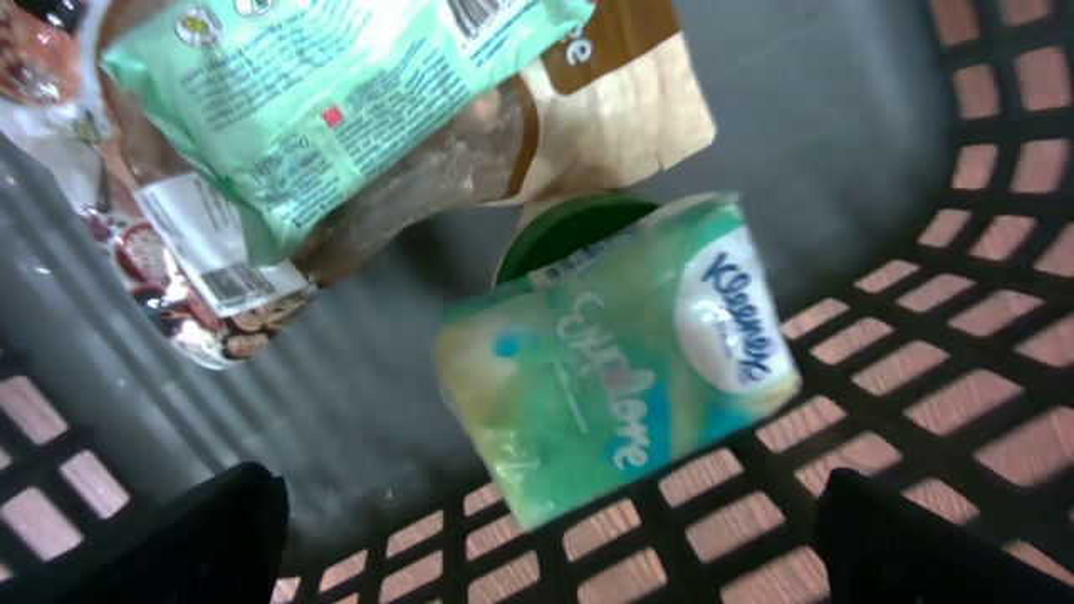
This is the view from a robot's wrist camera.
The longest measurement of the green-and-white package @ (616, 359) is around 7.3cm.
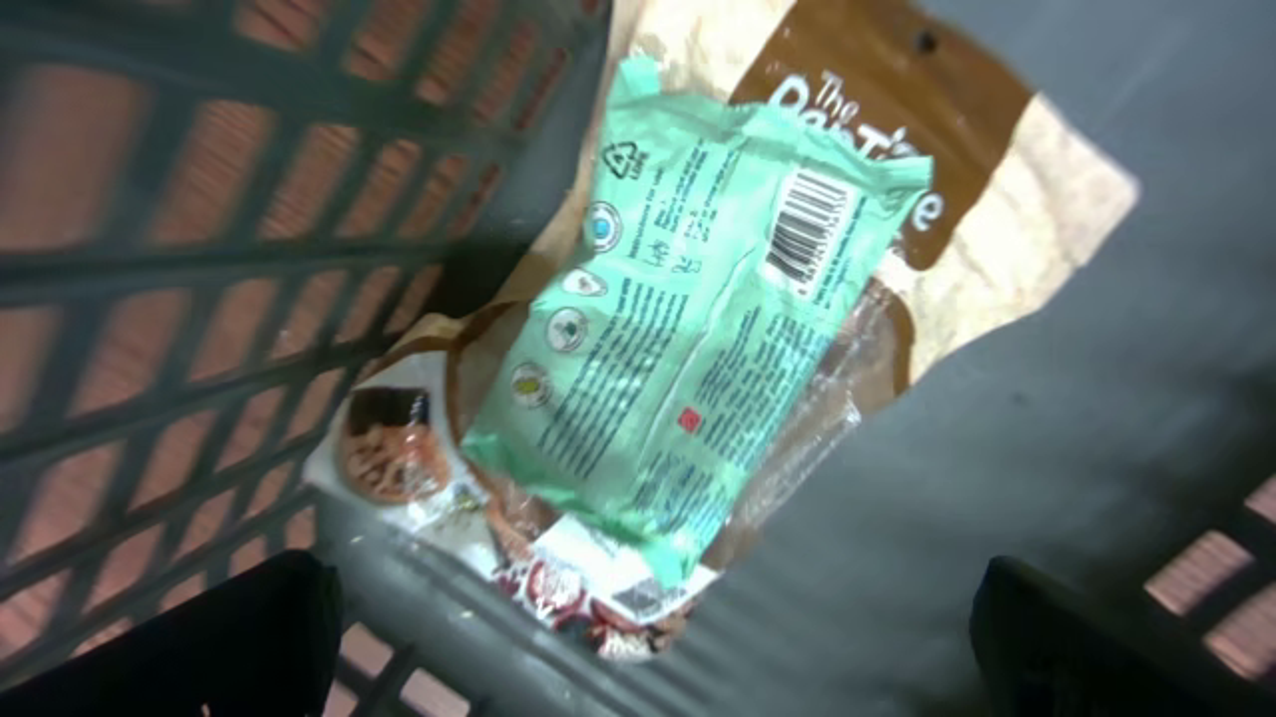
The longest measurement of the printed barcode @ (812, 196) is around 2.7cm.
